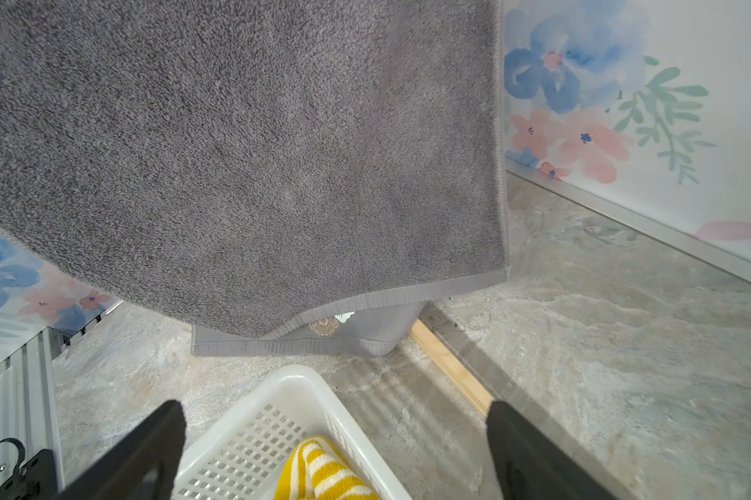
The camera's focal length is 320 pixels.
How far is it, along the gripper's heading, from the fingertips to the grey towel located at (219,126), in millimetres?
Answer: 171 mm.
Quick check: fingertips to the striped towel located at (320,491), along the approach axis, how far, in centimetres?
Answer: 8.7 cm.
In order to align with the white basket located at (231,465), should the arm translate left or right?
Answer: Left.
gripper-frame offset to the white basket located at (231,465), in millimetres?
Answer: Left by 101 mm, down by 220 mm, forward by 111 mm.
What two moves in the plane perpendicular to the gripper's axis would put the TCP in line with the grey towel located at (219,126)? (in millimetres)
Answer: Left by 88 mm, up by 52 mm.
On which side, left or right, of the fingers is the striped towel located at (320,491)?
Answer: Left.
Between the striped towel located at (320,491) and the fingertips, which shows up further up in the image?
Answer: The fingertips.
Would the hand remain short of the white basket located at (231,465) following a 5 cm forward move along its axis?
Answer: Yes.
